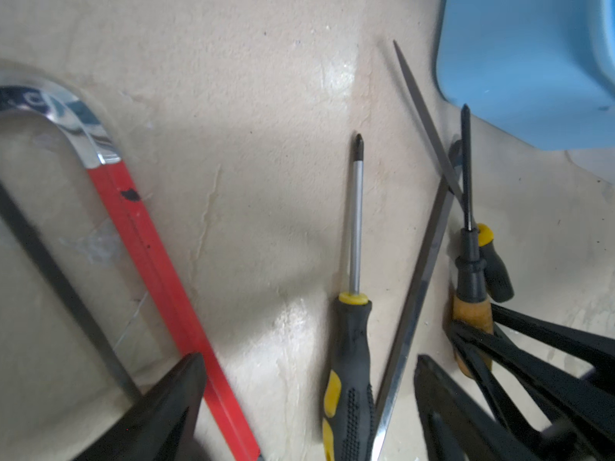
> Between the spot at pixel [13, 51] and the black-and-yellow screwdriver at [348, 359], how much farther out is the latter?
Measured from the camera, the black-and-yellow screwdriver at [348, 359] sits behind the spot at pixel [13, 51] by 4.9 centimeters.
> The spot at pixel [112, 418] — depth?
The z-distance from the camera to the spot at pixel [112, 418] is 9.8 centimeters.
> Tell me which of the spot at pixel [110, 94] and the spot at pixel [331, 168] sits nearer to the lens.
Between the spot at pixel [110, 94] and the spot at pixel [331, 168], the one closer to the camera is the spot at pixel [110, 94].
